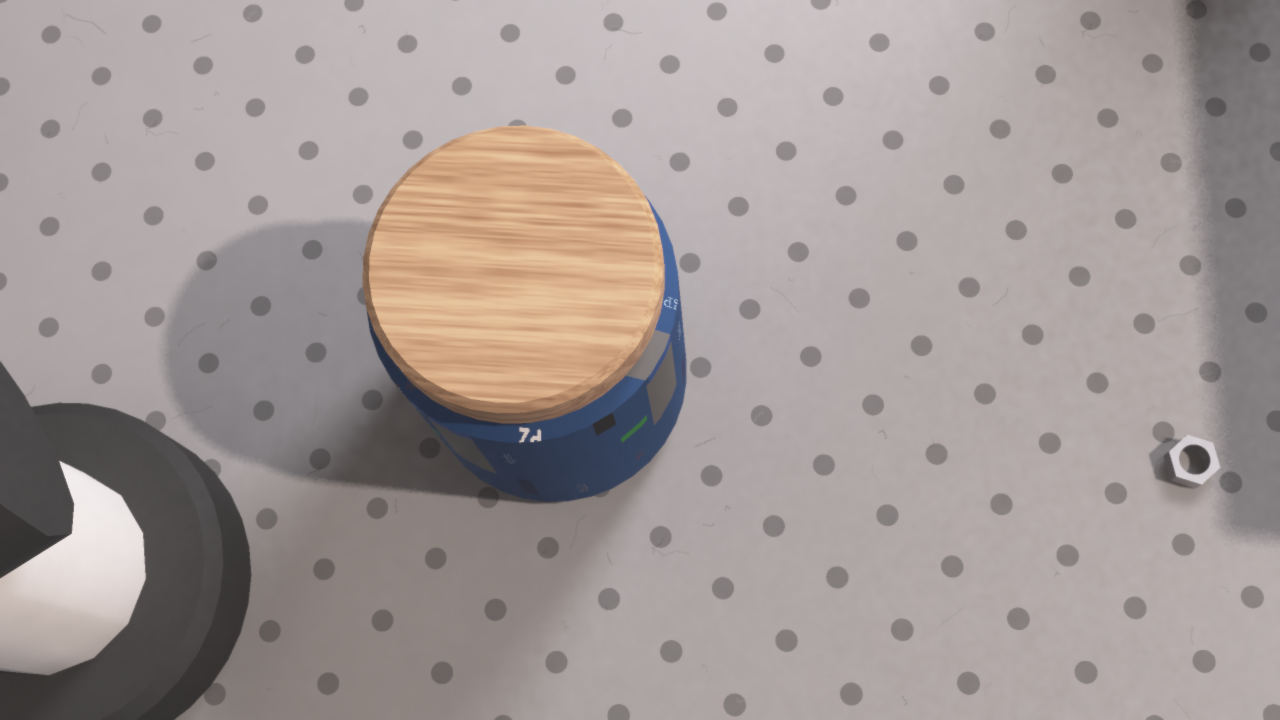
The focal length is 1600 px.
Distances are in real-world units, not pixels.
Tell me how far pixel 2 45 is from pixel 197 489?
178 millimetres

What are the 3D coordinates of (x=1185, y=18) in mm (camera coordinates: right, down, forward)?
(170, -107, 500)

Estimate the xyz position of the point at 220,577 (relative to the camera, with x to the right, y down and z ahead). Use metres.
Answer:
(-0.115, 0.060, 0.439)

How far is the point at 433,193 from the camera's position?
380 millimetres

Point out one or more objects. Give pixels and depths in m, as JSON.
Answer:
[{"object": "nut", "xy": [1205, 454], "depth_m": 0.461}]

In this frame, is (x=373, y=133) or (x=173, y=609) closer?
(x=173, y=609)

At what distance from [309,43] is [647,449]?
17.8 cm

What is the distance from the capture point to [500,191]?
380 mm

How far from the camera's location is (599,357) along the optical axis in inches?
14.49

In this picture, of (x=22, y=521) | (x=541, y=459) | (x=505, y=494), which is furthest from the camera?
(x=505, y=494)

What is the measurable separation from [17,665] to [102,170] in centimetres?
17.0

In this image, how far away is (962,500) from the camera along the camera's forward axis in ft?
1.526

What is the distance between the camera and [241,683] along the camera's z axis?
0.463 metres

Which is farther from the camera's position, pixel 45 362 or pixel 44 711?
pixel 45 362

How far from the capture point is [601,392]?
1.234 feet

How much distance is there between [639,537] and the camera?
0.467 metres

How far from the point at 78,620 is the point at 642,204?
0.178 meters

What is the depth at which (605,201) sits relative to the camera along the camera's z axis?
14.87 inches
